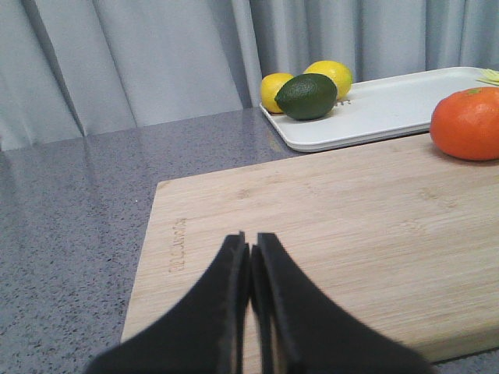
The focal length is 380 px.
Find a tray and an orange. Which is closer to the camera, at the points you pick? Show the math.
Tray: at (392, 107), depth ≈ 54.9 cm
Orange: at (465, 118), depth ≈ 30.6 cm
Depths: 30.6 < 54.9
Closer: orange
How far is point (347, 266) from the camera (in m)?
0.22
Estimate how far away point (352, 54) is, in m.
0.70
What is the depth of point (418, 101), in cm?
55.6
